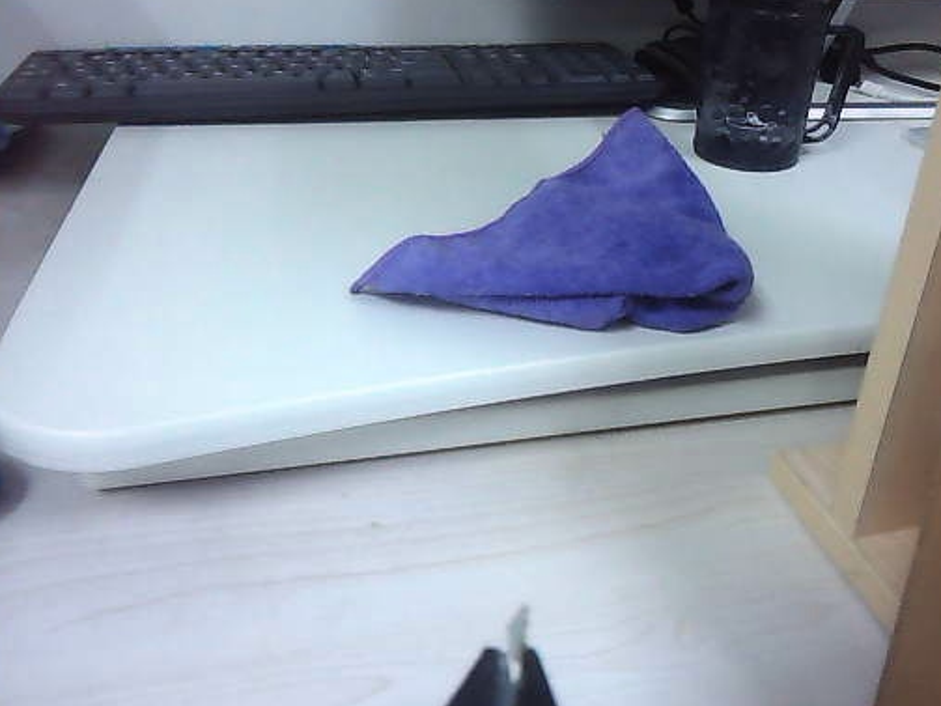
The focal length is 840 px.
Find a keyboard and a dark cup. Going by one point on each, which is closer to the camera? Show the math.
Keyboard: pixel (320, 77), depth ≈ 59.0 cm
Dark cup: pixel (747, 77), depth ≈ 52.7 cm
Compare the depths: 52.7 < 59.0
Closer to the camera: dark cup
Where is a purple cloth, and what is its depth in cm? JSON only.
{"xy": [581, 243], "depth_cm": 36.7}
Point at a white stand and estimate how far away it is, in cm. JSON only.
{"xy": [264, 316], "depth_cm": 36.5}
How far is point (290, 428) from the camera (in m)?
0.319
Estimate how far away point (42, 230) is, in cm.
53.3
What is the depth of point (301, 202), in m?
0.467
